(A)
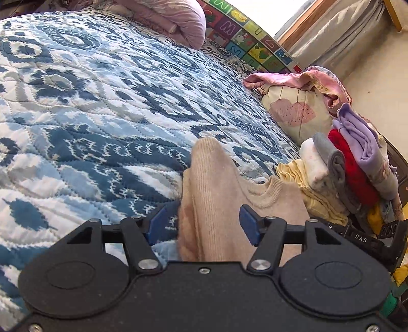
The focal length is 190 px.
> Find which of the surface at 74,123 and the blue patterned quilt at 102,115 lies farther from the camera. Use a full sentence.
Looking at the surface at 74,123 and the blue patterned quilt at 102,115, the one further back is the blue patterned quilt at 102,115.
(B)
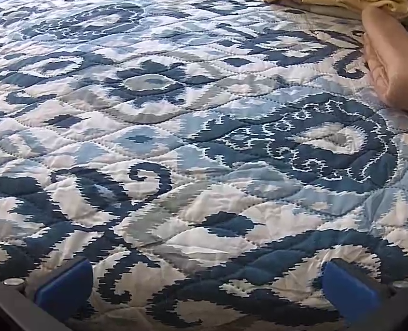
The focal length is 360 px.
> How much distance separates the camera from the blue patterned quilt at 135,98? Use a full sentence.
The depth of the blue patterned quilt at 135,98 is 15.3 inches.
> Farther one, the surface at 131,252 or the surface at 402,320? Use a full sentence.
Looking at the surface at 131,252 and the surface at 402,320, the one further back is the surface at 131,252.
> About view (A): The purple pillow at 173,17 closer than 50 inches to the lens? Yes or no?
Yes.
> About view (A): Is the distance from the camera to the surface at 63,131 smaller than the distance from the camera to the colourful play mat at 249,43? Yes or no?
Yes.
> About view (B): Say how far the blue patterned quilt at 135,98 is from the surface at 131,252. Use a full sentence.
The blue patterned quilt at 135,98 and the surface at 131,252 are 7.3 inches apart.
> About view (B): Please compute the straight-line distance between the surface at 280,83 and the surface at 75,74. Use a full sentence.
The straight-line distance between the surface at 280,83 and the surface at 75,74 is 9.8 inches.
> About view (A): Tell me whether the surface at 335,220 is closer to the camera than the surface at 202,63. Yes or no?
Yes.
